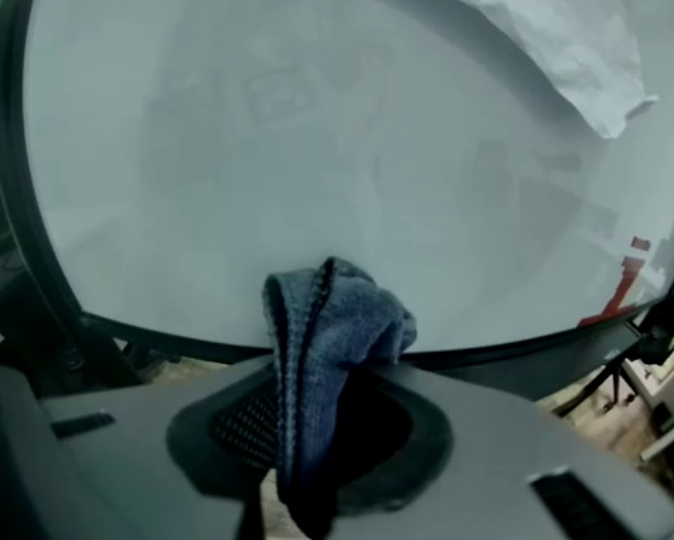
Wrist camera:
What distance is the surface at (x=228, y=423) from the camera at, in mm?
59
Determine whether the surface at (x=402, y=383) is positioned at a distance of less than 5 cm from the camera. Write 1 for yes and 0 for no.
0
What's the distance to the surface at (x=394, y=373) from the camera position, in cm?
8.7
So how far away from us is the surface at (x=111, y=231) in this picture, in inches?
3.1
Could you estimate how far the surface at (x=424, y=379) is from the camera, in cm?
8.0
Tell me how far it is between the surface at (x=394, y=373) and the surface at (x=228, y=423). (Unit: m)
0.066
